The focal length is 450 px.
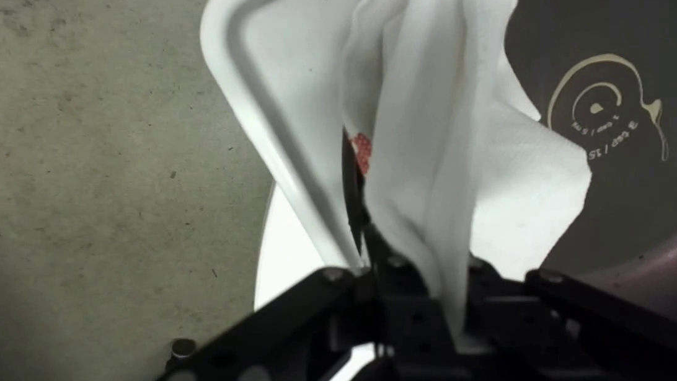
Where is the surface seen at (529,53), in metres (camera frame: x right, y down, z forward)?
(0.105, -0.075, 0.254)

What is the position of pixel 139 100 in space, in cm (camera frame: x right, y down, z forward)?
(-42.9, -19.3, 96.7)

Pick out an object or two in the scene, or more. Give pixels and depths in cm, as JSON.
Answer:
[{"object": "pan", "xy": [625, 210], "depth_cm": 29.7}]

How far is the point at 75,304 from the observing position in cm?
114.3

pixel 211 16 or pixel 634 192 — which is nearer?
pixel 211 16

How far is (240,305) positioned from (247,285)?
6.5 centimetres

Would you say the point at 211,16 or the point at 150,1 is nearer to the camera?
the point at 211,16

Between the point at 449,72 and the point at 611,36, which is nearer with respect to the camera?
the point at 449,72

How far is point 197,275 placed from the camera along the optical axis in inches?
45.03

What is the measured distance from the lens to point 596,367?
0.278 ft

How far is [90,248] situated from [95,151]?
25.3 cm

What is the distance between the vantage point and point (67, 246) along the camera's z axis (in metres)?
1.08

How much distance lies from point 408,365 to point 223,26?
180 mm

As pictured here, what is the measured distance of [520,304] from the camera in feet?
0.35

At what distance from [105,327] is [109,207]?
351 mm

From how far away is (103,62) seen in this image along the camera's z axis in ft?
3.06

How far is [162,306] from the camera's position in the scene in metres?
1.17

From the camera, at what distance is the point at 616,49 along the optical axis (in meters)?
0.26
